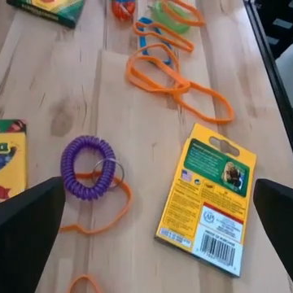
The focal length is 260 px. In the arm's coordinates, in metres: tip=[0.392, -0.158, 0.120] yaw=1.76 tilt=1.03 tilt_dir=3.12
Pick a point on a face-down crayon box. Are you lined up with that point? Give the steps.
Face-down crayon box: pixel (212, 195)
Where the gripper would land if lowered straight down: (103, 257)
Offset right in the picture ≈ 0.087 m
Offset up in the picture ≈ 0.054 m
Picture right, in the arm's axes = (cos(yaw), sin(yaw)) = (cos(1.76), sin(1.76)) = (-0.188, 0.982)
Picture up, in the arm's axes = (-sin(yaw), cos(yaw)) = (-0.982, -0.188)
Move = offset right × picture right + offset up × picture up = 0.087 × (-0.188, 0.982) + 0.054 × (-0.982, -0.188) = (-0.069, 0.075) m
Target = tip + move = (0.392, -0.158) + (-0.069, 0.075) = (0.323, -0.083) m
Length of the move = √((-0.069)² + 0.075²) = 0.102 m
Lined up (within 0.02 m)? 0.102 ≥ 0.02, so no
